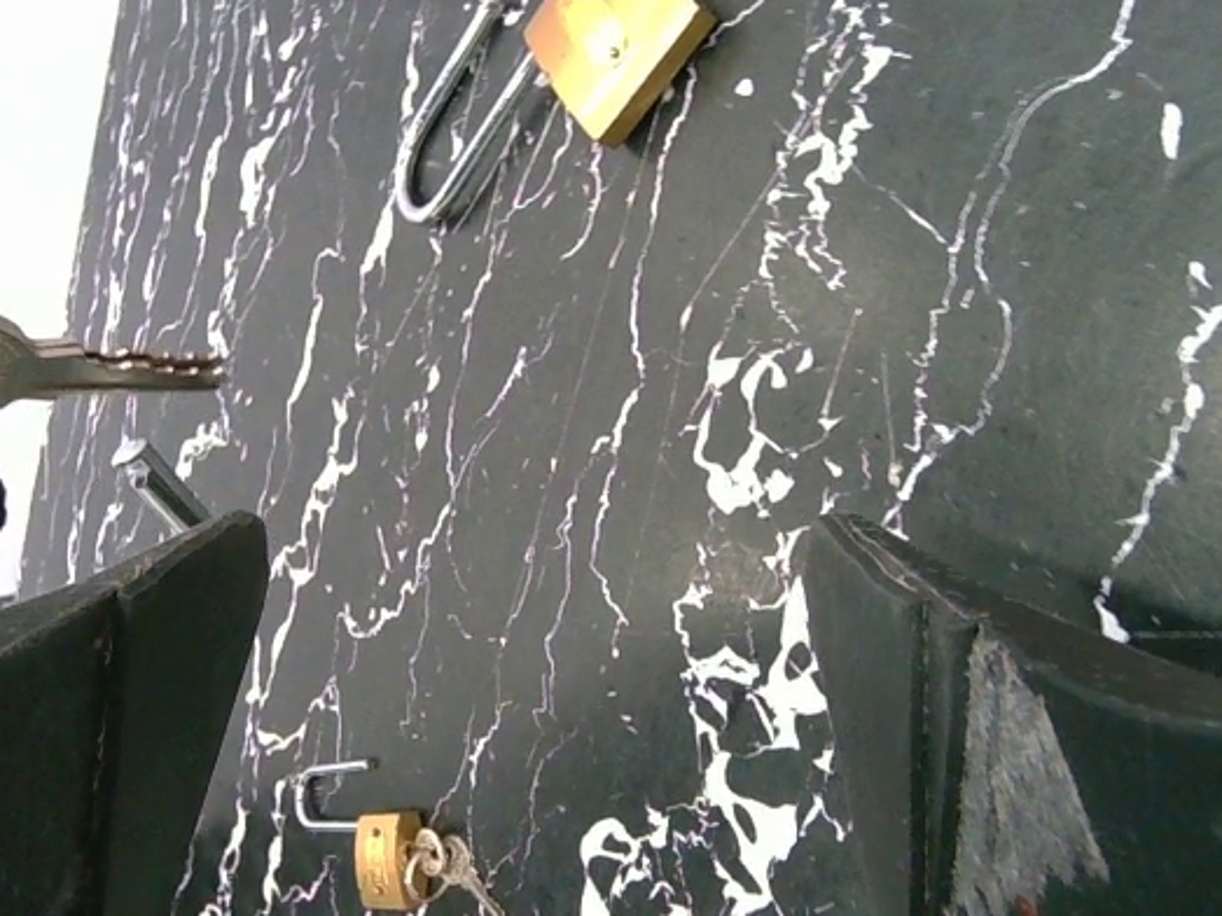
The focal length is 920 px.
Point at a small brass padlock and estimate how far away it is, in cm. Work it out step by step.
Position in the image: (386, 835)
Edge pixels: (392, 814), (392, 910)
Size in pixels = 910 − 814 = 96 px
Real size ≈ 3.0 cm
Distance = focal length × real size ÷ size in pixels = 920 × 3.0 ÷ 96 = 28.8 cm
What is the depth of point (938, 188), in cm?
20.0
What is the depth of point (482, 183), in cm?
31.3
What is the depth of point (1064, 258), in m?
0.180
